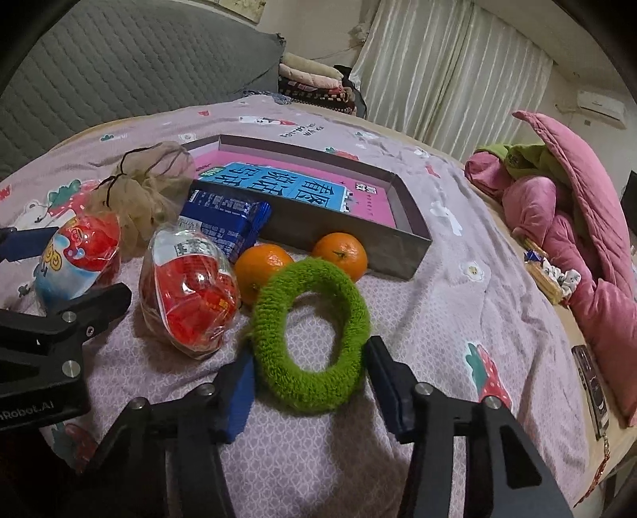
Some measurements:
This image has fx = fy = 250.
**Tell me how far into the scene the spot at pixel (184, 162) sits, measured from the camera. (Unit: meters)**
Maybe 0.157 meters.

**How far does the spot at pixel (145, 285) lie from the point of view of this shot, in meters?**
I'd say 0.090 meters.

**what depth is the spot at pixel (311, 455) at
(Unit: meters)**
I'd estimate 0.086 meters.

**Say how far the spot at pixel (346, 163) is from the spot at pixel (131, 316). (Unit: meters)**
Approximately 0.351 meters.

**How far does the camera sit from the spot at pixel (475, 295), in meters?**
Around 0.209 meters.

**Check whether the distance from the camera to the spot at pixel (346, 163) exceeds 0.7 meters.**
No

